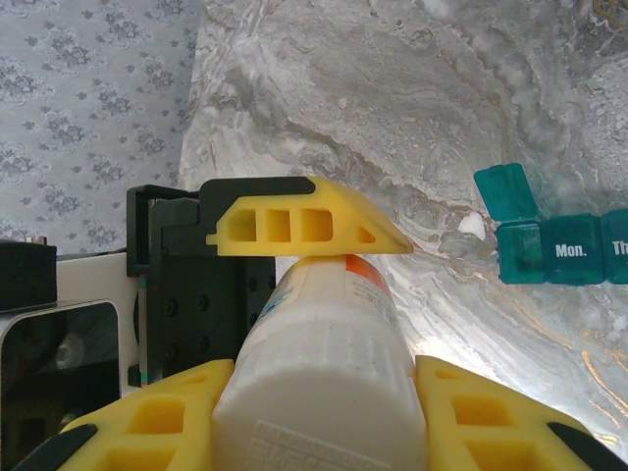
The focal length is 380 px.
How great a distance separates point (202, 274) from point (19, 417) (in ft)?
0.247

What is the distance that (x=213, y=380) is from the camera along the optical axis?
8.0 centimetres

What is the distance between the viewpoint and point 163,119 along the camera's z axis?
26.48 inches

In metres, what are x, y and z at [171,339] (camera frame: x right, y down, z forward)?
(-0.051, 0.037, 0.135)

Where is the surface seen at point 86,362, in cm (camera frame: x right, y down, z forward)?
(-6.0, 3.3, 10.0)

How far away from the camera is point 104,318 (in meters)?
0.107

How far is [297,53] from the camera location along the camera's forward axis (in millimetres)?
427

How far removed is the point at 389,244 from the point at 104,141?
2.122 ft

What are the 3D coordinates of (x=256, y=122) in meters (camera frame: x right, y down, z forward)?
(-0.075, -0.145, 0.487)

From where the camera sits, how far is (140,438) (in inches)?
2.32

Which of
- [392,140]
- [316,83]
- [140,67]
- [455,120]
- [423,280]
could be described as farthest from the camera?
[140,67]

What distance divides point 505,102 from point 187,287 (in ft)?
0.805

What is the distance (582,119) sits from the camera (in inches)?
9.14

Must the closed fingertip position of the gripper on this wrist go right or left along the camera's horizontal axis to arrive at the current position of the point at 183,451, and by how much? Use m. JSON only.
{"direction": "left", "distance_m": 0.021}

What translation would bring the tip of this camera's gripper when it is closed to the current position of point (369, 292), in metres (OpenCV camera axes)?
(0.012, -0.021, 0.002)

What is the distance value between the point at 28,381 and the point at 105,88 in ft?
2.108

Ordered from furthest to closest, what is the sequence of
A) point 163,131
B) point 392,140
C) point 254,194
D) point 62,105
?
point 163,131
point 62,105
point 392,140
point 254,194

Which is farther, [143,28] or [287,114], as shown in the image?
[143,28]

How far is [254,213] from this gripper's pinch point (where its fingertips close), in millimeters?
61

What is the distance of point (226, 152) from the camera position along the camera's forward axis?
54.3 cm

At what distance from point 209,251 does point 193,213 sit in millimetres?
15

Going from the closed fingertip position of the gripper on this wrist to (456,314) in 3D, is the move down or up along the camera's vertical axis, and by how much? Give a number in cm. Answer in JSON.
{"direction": "down", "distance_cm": 2.5}

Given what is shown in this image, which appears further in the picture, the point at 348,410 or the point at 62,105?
the point at 62,105

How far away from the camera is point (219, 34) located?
555mm

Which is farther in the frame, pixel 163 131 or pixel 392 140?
pixel 163 131

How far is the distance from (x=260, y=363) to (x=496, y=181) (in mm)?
208

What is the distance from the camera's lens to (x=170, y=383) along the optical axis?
77 mm
